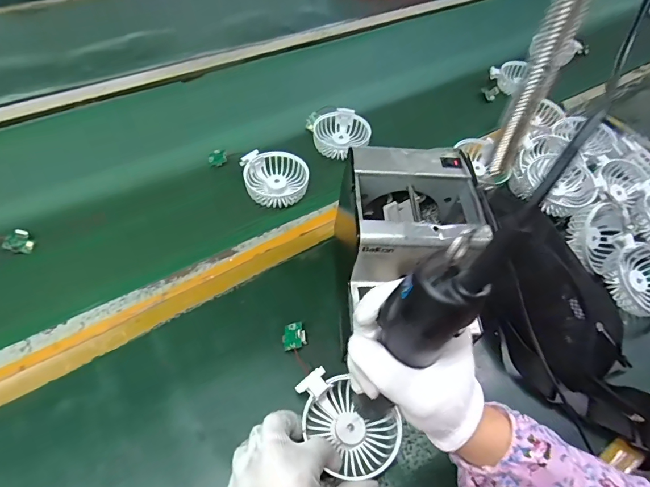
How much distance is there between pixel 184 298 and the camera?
1.526ft

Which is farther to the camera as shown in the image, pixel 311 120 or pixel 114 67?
pixel 114 67

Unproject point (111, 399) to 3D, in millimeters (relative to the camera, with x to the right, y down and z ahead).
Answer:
(-210, 154, 396)

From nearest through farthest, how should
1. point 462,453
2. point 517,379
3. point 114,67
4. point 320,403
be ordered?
point 462,453 → point 320,403 → point 517,379 → point 114,67

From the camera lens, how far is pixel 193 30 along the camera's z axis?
839 millimetres

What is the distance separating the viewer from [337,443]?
1.231 ft

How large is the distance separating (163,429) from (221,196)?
0.334 metres

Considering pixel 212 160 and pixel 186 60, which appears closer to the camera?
pixel 212 160

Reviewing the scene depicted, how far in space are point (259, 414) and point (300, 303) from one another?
130 mm

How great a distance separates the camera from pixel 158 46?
2.605 ft

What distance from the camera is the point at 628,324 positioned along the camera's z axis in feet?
1.610

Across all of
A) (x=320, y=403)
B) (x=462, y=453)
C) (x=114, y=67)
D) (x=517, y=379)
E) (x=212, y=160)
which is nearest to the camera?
(x=462, y=453)

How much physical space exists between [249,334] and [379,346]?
23.1cm

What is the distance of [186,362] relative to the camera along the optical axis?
421mm

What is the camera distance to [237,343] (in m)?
0.437

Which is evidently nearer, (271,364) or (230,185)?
(271,364)

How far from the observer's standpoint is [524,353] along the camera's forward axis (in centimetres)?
42.9

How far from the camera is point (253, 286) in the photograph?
479 mm

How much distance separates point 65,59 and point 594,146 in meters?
0.880

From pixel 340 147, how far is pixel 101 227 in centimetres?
35.5

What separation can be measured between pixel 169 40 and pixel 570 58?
30.49 inches

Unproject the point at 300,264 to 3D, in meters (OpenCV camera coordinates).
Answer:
(-0.030, 0.026, 0.501)

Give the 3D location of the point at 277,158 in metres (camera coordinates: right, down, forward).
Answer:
(-0.069, -0.121, 0.591)
